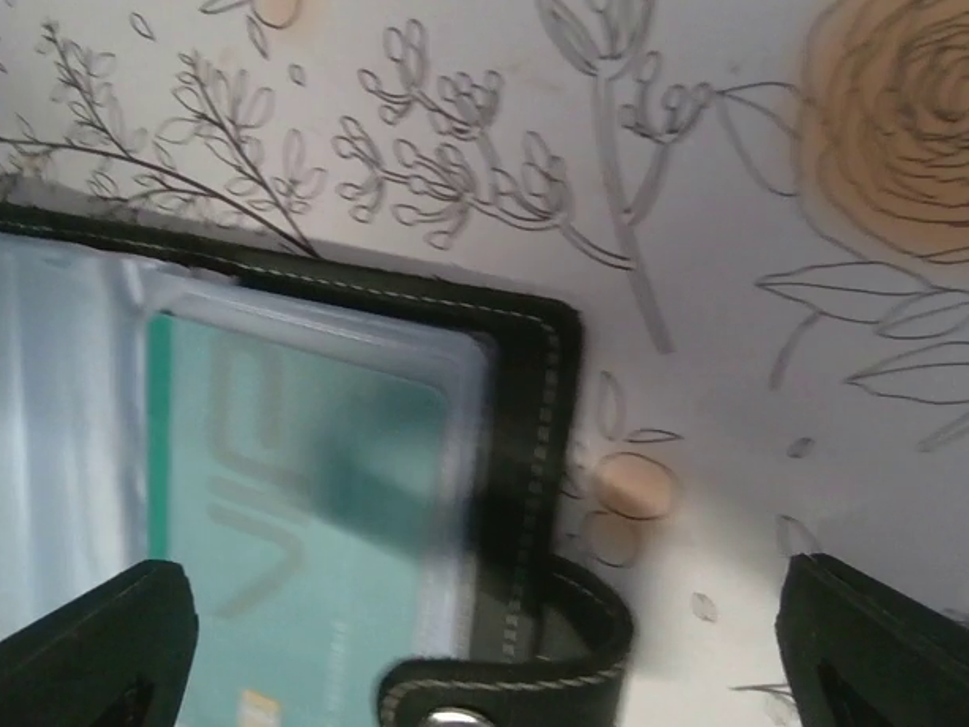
Looking at the image, how far left or right of the fingertips is the card holder at x=547, y=628 (inches)?
Answer: Right by 0.4 in
To point the jaws dead-on at the teal credit card at x=296, y=435, how much should they move horizontally and vertically in the end effector's frame (inches)?
Answer: Left by 1.3 in, up by 0.5 in
would 1.9 in of forward travel leave the gripper short of the teal credit card at x=296, y=435
Reply YES or NO.
Answer: NO
